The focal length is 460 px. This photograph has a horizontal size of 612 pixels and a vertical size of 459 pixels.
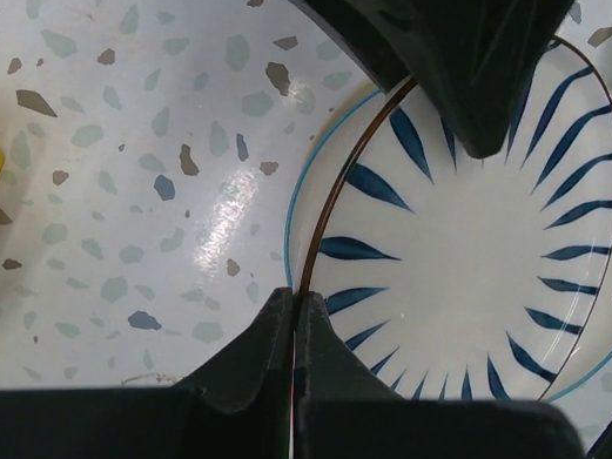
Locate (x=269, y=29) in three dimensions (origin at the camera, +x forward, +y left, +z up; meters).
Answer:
(0.259, 0.021, 0.113)

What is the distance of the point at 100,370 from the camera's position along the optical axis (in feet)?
1.018

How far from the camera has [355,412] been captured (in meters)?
0.033

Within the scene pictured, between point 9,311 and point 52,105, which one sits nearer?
point 52,105

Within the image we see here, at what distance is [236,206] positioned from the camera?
28.1 centimetres

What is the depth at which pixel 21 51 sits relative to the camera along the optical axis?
0.271 meters

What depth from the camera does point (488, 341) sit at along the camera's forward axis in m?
0.225

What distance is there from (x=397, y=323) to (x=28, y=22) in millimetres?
266

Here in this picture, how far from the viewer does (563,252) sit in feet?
0.742

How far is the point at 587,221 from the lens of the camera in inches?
8.80

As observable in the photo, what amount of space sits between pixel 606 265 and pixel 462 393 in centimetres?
10.4

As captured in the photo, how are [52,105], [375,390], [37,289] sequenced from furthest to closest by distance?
[37,289], [52,105], [375,390]

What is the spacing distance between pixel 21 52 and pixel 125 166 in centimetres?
8.8

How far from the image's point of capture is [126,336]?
0.304 metres

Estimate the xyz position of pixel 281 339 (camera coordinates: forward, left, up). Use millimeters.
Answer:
(100, 5, -24)

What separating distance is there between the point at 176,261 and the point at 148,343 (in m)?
0.060

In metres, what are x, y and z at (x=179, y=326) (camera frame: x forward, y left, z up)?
(0.300, 0.082, -0.063)

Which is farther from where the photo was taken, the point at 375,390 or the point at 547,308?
the point at 547,308

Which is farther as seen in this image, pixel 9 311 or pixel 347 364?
pixel 9 311

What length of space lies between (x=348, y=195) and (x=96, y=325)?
21.8cm

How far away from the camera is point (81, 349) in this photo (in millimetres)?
308

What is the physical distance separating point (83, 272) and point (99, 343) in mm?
49

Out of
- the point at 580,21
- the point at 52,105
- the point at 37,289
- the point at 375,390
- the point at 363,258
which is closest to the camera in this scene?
the point at 375,390
